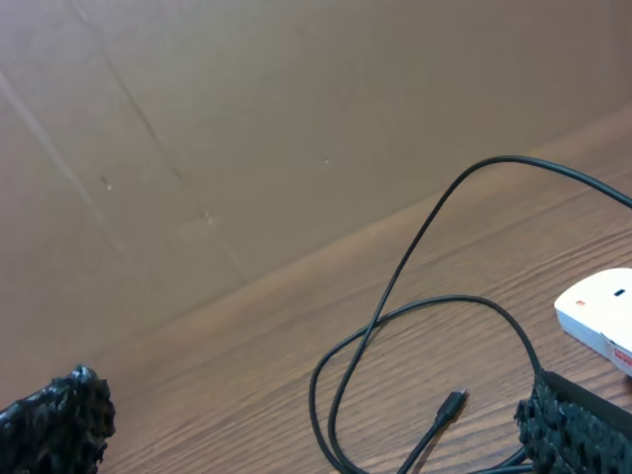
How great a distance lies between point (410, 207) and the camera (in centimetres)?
62.8

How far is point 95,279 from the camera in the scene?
664 mm

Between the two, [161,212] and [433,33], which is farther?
[161,212]

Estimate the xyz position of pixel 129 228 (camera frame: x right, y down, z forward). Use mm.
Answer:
(-275, -13, 636)

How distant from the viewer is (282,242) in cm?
65.2

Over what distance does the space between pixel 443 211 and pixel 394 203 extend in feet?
0.282

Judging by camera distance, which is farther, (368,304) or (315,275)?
(315,275)

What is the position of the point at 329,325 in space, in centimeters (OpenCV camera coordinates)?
(1.5, 9.7, 46.8)

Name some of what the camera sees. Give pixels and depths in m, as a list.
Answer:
- brown cardboard wall (237, 132): 0.591 m

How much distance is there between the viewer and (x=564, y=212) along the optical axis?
0.439 m

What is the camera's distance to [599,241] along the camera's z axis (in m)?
0.379

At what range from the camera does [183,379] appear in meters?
0.515

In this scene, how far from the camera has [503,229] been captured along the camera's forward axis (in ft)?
1.532

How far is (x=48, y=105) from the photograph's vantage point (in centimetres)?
57.1

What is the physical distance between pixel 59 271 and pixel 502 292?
2.047 feet

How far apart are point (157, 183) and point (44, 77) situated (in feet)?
0.632

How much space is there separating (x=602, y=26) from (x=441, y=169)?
0.275m

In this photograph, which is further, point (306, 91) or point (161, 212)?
point (161, 212)
